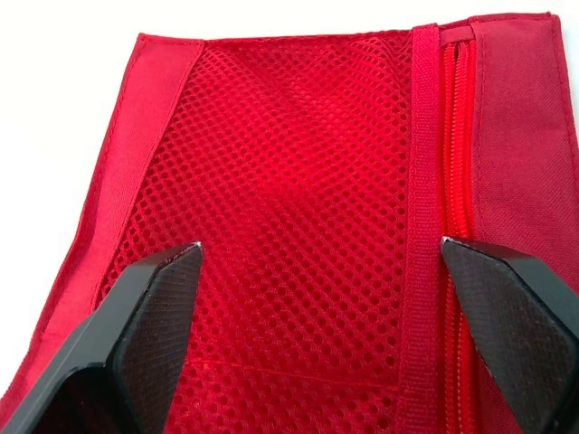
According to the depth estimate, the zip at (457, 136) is 115 mm from the camera.
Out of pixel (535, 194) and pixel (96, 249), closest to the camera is pixel (535, 194).
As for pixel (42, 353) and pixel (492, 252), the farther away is pixel (42, 353).
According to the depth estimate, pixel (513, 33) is 123 mm from the camera.
